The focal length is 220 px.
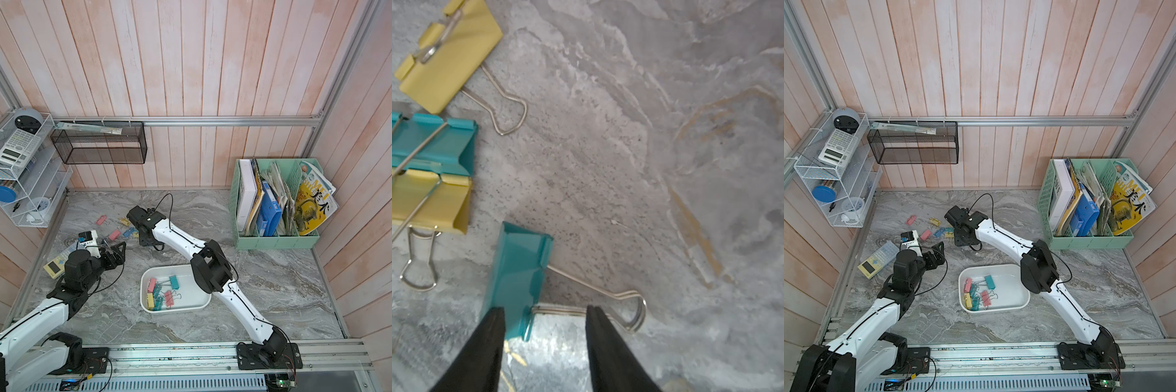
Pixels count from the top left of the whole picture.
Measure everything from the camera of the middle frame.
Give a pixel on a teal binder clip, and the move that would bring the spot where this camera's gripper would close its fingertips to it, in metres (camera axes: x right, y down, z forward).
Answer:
(520,271), offset (-0.013, -0.018, 0.000)

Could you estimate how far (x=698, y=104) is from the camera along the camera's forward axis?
0.12 meters

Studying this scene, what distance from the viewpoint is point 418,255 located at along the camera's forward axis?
10.3 cm

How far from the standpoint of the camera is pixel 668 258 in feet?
0.40

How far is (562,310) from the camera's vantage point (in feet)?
0.38

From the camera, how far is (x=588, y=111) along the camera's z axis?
0.369ft

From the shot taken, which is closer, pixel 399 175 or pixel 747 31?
pixel 399 175

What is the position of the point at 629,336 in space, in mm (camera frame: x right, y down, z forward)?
(21, 68, 122)

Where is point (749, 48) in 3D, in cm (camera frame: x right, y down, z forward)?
(7.6, -6.7, 12.3)

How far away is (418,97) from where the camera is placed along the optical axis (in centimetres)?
8.8

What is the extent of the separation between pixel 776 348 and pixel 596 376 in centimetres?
10.3

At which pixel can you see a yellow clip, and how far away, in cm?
(408, 200), 8.6 cm

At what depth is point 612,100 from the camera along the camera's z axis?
114 millimetres

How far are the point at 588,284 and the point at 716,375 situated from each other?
0.08 metres

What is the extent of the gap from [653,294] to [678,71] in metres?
0.10

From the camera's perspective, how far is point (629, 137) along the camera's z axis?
0.12 metres

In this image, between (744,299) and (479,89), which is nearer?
(479,89)

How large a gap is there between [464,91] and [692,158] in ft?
0.40

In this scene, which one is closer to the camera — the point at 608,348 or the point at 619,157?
the point at 608,348
